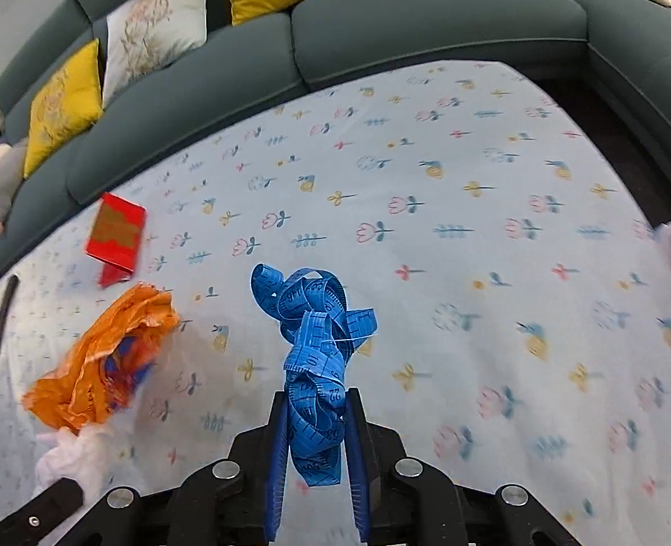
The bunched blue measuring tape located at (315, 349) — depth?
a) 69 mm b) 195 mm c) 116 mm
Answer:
c
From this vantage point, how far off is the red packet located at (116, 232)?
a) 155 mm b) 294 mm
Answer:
b
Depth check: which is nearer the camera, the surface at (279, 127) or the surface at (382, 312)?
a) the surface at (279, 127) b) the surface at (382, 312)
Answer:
b
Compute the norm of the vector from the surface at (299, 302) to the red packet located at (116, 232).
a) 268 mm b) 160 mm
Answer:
a
